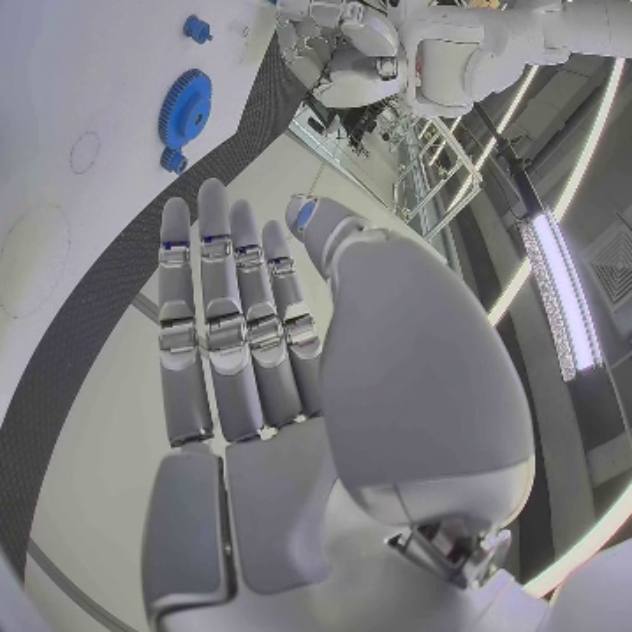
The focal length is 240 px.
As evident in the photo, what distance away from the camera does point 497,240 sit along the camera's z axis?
6.693ft

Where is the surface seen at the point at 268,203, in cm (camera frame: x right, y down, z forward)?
(-23.9, -42.9, 109.2)

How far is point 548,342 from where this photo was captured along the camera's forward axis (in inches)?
54.76

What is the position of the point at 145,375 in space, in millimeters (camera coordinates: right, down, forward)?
(-715, 219, 871)

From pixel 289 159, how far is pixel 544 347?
7.551ft

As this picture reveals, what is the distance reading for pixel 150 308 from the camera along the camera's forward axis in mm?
920

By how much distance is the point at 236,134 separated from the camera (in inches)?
13.10

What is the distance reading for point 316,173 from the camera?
1213 mm

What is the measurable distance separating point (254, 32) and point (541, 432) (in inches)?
101.79

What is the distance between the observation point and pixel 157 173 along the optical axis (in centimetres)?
19.0

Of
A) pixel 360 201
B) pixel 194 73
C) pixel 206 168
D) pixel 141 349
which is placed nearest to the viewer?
pixel 194 73

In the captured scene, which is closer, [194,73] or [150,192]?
[194,73]

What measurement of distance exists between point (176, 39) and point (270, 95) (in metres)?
0.305

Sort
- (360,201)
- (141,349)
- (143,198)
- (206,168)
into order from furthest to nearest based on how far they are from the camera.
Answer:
(360,201) → (141,349) → (206,168) → (143,198)

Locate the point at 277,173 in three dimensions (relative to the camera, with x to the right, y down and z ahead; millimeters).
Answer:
(-213, -579, 1131)

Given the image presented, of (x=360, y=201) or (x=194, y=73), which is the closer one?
(x=194, y=73)

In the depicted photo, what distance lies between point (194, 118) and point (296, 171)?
1116 millimetres

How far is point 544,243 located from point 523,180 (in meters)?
0.175

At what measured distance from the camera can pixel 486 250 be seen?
85.99 inches

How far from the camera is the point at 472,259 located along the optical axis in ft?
7.340

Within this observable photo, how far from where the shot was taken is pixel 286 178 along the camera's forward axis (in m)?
1.142

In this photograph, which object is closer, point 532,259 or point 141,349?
point 532,259

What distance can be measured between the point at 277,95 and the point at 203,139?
0.247m
